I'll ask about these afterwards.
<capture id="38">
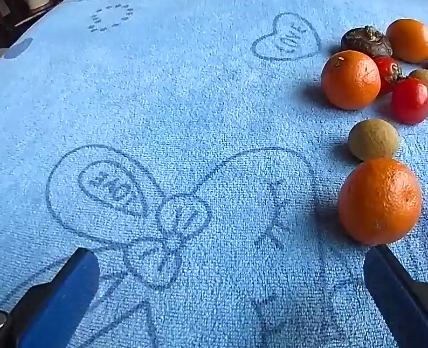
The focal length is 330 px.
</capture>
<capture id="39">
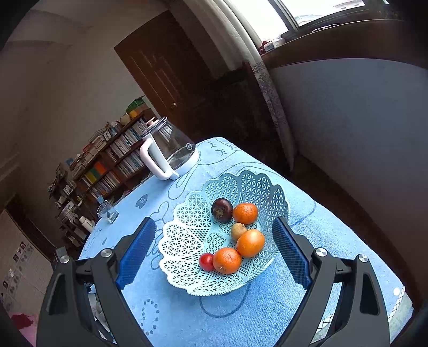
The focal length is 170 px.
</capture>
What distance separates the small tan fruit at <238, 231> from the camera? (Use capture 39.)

8.8 inches

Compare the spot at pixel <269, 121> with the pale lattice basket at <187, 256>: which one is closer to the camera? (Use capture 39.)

the pale lattice basket at <187, 256>

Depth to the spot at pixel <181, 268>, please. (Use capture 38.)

5.5 inches

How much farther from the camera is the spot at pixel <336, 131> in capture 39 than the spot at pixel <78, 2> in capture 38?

9.5 inches

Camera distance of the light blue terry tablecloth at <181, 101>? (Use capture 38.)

8.4 inches

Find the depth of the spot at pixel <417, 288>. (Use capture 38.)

3.0 inches

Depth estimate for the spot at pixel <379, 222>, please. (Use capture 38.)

4.8 inches

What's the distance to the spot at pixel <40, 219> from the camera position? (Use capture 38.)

6.3 inches

